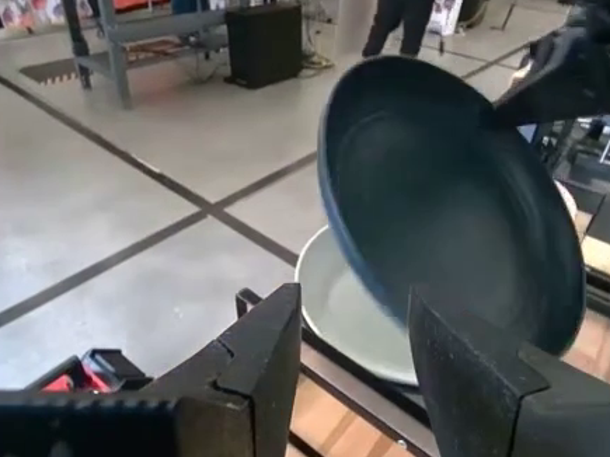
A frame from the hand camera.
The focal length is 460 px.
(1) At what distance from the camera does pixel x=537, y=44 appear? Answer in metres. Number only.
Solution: 0.340
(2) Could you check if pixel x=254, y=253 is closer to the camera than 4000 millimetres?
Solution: Yes.
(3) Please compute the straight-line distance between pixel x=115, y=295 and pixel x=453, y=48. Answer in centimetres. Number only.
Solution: 420.1
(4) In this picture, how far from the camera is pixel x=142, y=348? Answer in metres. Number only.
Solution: 1.613
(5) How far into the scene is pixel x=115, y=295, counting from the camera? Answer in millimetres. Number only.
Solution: 1825
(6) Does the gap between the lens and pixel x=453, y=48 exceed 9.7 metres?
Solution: No.
